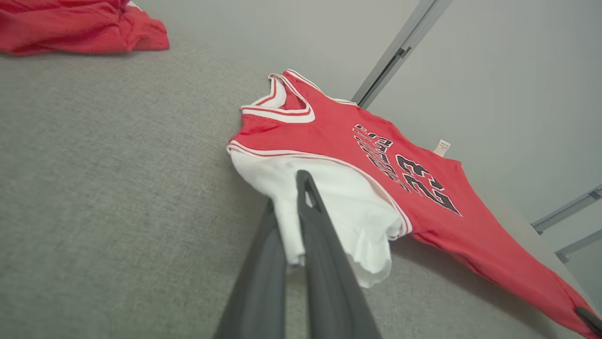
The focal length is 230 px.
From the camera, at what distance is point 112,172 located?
145 mm

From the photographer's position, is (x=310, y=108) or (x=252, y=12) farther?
(x=252, y=12)

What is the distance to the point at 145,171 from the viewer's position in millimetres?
156

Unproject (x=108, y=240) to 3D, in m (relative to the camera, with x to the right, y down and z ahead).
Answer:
(-0.106, 0.043, 0.122)

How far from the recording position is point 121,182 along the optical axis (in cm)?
14.4

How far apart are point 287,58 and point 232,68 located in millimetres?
408

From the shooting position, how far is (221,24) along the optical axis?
638mm

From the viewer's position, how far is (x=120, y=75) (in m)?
0.206

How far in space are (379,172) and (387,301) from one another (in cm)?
13.0

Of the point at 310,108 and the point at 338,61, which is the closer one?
the point at 310,108

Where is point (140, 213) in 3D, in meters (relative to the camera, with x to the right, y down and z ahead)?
(-0.099, 0.031, 0.138)

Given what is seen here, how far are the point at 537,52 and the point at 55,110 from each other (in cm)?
101.6

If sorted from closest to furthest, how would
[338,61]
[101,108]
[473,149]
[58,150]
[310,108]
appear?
[58,150] → [101,108] → [310,108] → [338,61] → [473,149]

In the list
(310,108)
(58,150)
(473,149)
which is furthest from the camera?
(473,149)

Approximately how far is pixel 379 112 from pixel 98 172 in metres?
0.769

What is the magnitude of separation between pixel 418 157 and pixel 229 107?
0.311m

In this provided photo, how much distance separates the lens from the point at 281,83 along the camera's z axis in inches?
13.39

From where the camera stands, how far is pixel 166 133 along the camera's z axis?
7.25 inches

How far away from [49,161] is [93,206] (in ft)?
0.137

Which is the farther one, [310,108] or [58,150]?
[310,108]

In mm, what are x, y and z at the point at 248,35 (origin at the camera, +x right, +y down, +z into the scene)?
(-154, -369, 653)

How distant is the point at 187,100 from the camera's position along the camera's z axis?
0.222 meters

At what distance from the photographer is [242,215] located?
0.167m
